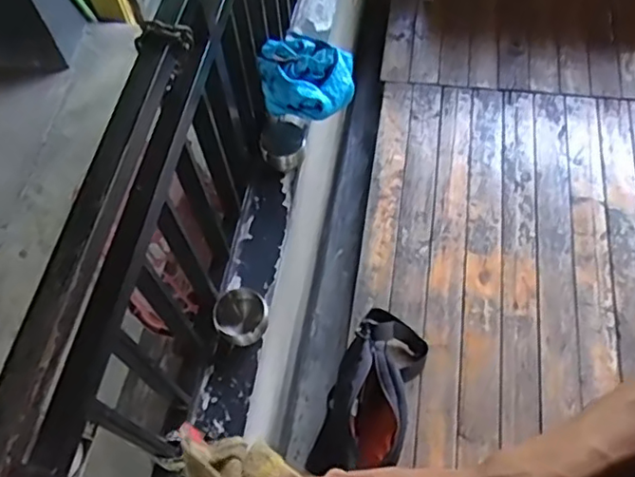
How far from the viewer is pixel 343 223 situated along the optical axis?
1.69 metres

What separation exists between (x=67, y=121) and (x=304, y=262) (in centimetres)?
126.5

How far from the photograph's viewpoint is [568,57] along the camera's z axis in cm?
172.2

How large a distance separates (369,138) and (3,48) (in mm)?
1517

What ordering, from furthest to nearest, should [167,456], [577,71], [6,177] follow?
[6,177] > [577,71] > [167,456]

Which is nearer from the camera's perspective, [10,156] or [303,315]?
[303,315]

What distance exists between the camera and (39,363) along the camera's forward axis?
567 mm

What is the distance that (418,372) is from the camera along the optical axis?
137.9cm

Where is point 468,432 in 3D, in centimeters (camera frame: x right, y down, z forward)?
(32.4, 41.7, 129.2)

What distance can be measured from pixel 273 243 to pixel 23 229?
4.452ft

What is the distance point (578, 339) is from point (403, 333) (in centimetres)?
40.9

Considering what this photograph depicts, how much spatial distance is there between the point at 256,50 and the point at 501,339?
0.85 metres

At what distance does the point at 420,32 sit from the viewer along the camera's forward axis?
187.4cm

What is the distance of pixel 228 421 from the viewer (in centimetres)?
103.9

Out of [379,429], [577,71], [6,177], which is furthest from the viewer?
[6,177]

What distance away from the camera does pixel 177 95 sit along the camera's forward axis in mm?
822

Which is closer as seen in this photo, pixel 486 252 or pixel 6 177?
pixel 486 252

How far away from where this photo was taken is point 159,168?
2.655 feet

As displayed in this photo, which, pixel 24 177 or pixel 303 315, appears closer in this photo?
pixel 303 315

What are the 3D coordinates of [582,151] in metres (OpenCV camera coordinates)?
(0.726, -0.238, 1.652)

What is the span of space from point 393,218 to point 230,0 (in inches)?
29.68

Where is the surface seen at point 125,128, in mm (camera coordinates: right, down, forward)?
(-221, -126, 693)

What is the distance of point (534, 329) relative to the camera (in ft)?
4.62
